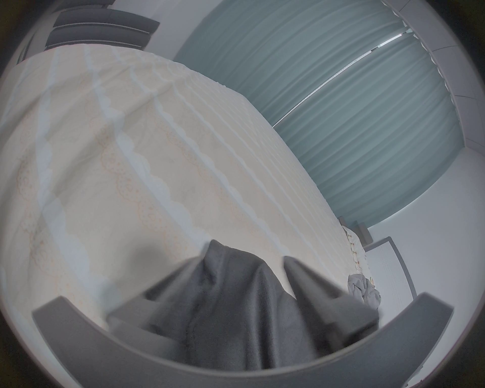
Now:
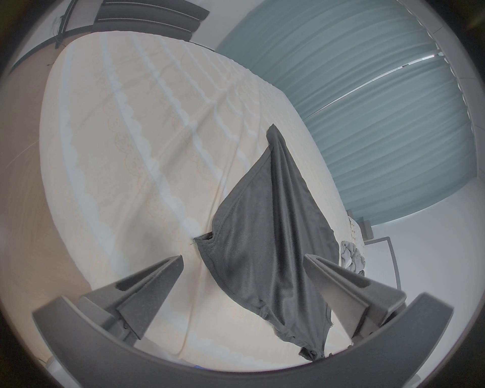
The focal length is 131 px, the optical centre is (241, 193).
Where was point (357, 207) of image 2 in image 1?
[349, 211]
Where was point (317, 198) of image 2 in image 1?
[311, 253]
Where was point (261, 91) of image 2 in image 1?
[191, 82]
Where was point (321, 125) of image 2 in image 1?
[295, 128]
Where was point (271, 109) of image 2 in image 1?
[202, 103]
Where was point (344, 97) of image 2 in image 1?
[316, 92]
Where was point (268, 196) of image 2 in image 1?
out of view
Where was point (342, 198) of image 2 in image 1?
[331, 206]
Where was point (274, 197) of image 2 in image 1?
out of view
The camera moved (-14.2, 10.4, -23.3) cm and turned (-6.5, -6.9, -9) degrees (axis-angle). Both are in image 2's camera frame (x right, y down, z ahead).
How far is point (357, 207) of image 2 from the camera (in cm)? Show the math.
Match in image 1: (349, 211)
Lens distortion: too large to triangulate
Estimated depth ≈ 139.7 cm
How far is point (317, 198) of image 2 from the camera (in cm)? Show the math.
Match in image 1: (311, 253)
Lens distortion: too large to triangulate
Estimated depth ≈ 47.2 cm
